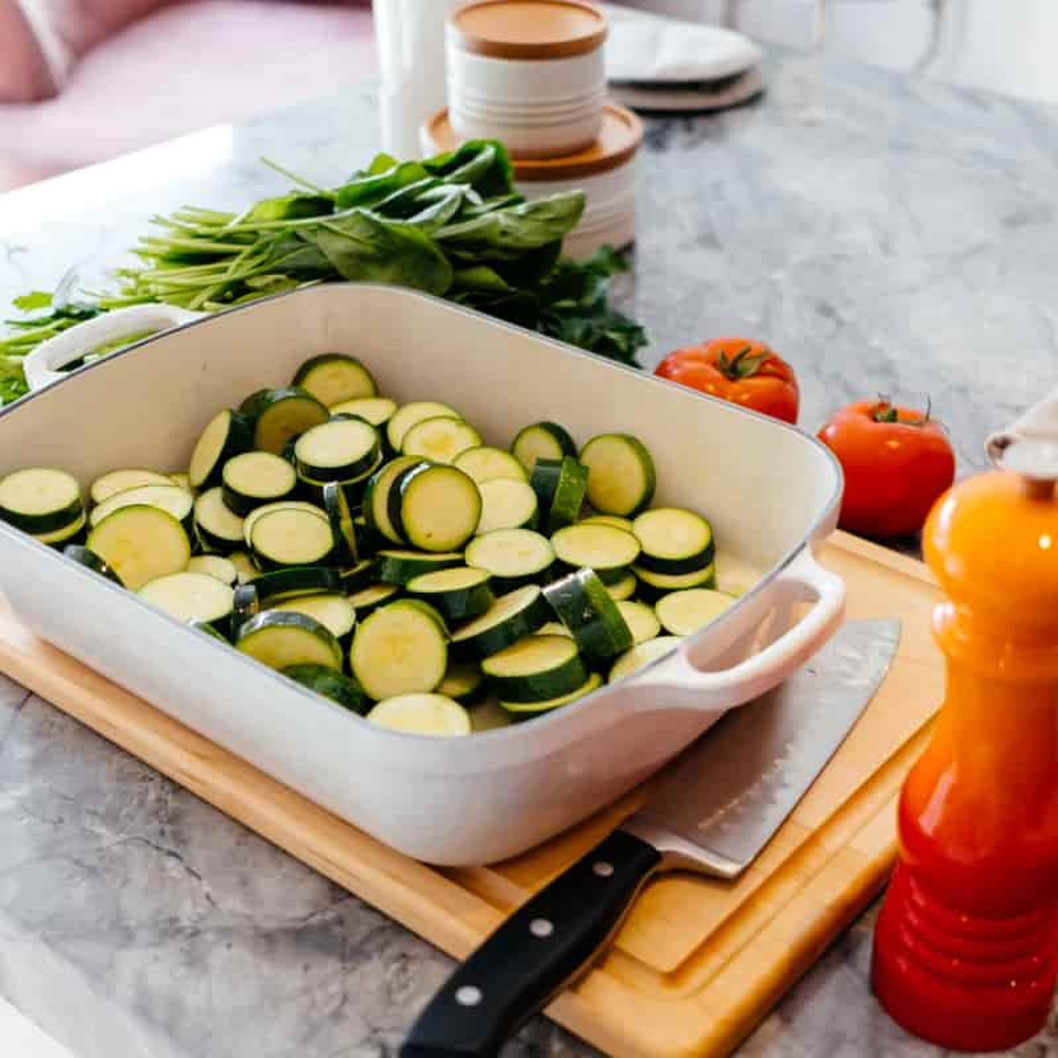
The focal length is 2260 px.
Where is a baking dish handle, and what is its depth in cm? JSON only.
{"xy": [776, 651], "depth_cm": 86.8}
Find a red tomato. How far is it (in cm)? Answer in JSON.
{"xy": [737, 374], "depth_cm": 123.5}
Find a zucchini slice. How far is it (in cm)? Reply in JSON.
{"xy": [288, 640], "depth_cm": 94.4}
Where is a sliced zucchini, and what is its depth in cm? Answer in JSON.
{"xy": [140, 544], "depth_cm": 103.0}
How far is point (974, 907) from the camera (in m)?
0.82
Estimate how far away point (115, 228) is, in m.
1.52
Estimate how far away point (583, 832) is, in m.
0.93
